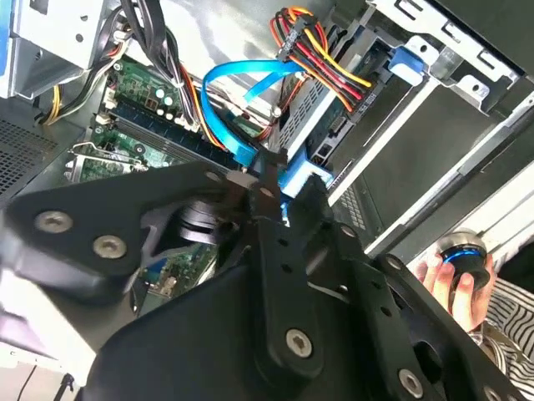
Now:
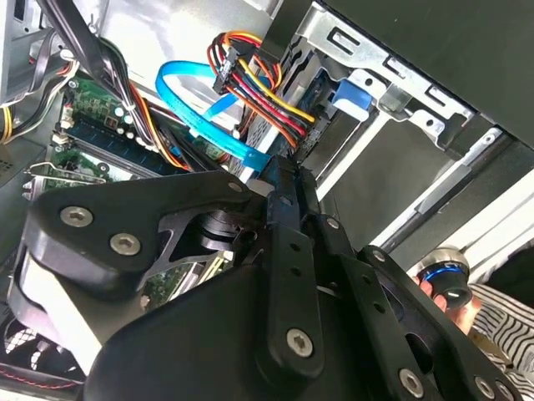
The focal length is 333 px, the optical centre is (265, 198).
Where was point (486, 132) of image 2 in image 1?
[529, 94]
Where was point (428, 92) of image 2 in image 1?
[480, 56]
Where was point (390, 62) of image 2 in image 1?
[448, 27]
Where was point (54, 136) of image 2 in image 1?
[97, 117]
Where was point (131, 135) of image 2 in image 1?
[170, 116]
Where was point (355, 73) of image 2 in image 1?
[412, 39]
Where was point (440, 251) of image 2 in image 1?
[457, 235]
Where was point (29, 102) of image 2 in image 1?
[75, 84]
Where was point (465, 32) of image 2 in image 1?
out of view
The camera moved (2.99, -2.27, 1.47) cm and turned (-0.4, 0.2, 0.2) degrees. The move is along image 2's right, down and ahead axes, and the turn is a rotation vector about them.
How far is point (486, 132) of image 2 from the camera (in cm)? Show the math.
Same point in image 1: (529, 94)
Lens distortion: small
Corrected for the turn = (529, 94) rotated by (0.4, -0.2, -0.2) degrees = (527, 91)
Disparity in x = 527 - 486 = 41 px
Pixels from centre = 527 - 265 = 262 px
Depth = (focal length × move right - pixels from centre × move ahead) / disparity = (333 × 2.99 - 262 × 1.47) / 41 = (995.67 - 385.14) / 41 = 610.53 / 41 = 14.9 cm
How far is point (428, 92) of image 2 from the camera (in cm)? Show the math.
Same point in image 1: (480, 56)
Lens distortion: small
Corrected for the turn = (480, 56) rotated by (0.4, -0.2, -0.2) degrees = (479, 53)
Disparity in x = 479 - 428 = 51 px
Pixels from centre = 479 - 265 = 214 px
Depth = (focal length × move right - pixels from centre × move ahead) / disparity = (333 × 2.99 - 214 × 1.47) / 51 = (995.67 - 314.58) / 51 = 681.09 / 51 = 13.4 cm
